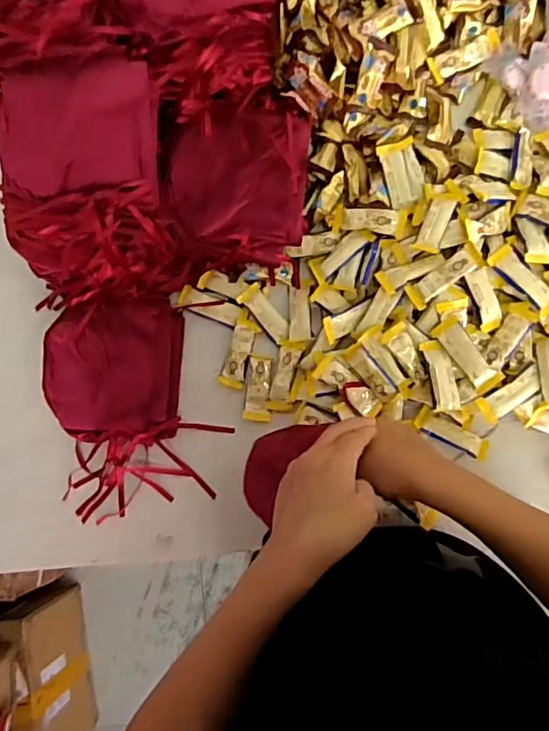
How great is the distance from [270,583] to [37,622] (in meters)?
0.967

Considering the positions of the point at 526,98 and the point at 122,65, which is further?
the point at 526,98

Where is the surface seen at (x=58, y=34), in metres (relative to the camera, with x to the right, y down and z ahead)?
(-0.200, -0.307, 0.495)

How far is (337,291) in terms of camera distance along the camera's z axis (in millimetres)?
618

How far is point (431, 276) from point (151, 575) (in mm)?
1085

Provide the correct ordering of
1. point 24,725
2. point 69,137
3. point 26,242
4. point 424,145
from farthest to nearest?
1. point 24,725
2. point 424,145
3. point 26,242
4. point 69,137

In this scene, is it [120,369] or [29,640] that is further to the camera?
[29,640]

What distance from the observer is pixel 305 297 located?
631mm

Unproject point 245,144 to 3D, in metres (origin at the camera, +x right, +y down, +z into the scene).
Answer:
(-0.032, -0.244, 0.591)

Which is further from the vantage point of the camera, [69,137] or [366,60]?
[366,60]

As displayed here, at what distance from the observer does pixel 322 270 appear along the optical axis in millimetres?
609

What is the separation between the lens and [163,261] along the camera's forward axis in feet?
2.066

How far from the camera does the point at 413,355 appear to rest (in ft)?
1.920

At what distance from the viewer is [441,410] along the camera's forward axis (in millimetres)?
559

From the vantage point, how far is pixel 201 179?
601 mm

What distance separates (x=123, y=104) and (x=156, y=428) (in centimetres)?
34.0

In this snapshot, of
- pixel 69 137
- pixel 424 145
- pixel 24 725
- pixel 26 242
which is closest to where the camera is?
pixel 69 137

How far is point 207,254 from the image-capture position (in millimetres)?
610

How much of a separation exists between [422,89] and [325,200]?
0.613 feet

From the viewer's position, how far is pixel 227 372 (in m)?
0.630

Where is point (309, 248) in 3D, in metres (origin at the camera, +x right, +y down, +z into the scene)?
(0.041, -0.137, 0.624)

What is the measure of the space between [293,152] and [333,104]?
2.68 inches

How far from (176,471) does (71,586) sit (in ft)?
2.844
